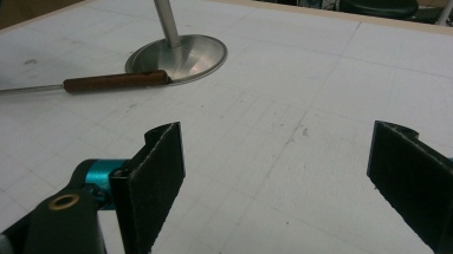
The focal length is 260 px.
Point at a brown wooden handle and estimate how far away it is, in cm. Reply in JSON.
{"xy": [142, 79], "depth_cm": 31.6}
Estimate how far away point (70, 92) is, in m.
0.327
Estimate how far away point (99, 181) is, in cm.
7.3
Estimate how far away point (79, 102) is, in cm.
31.2
